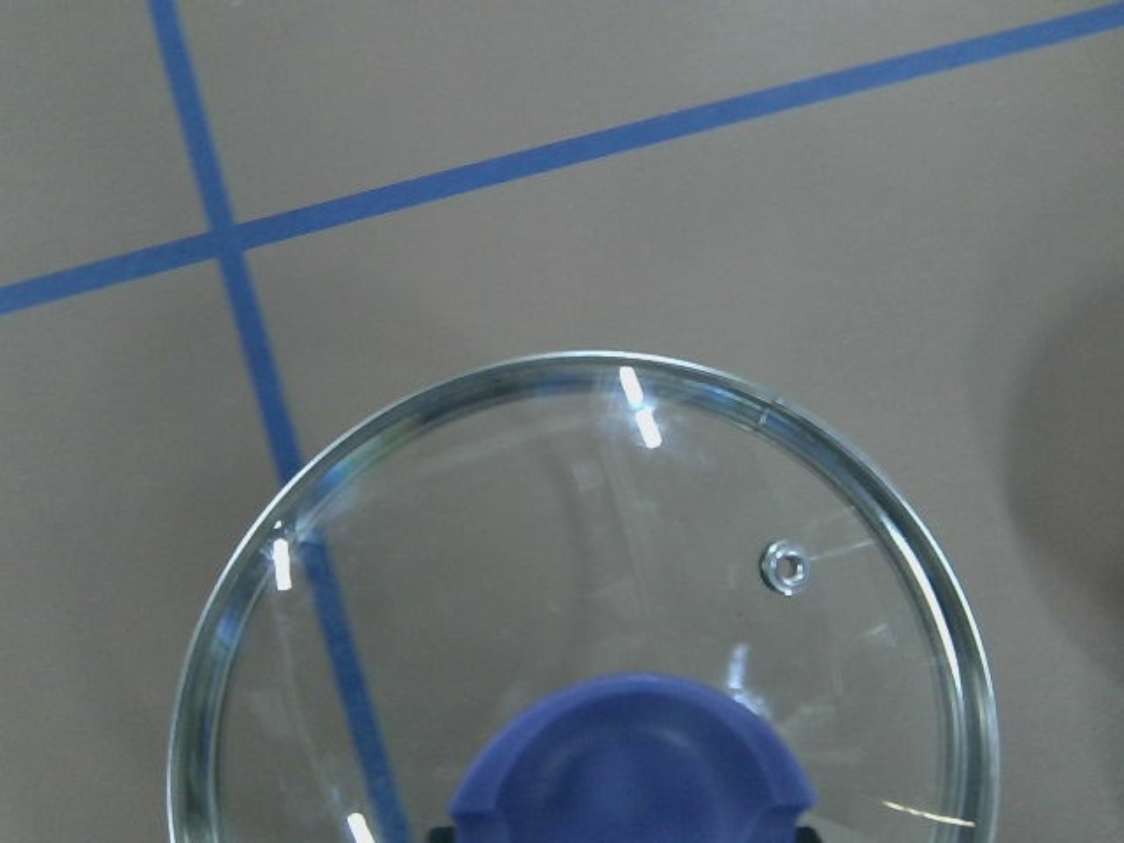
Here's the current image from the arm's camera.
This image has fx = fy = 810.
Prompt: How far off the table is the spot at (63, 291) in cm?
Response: Its height is 0.0 centimeters.

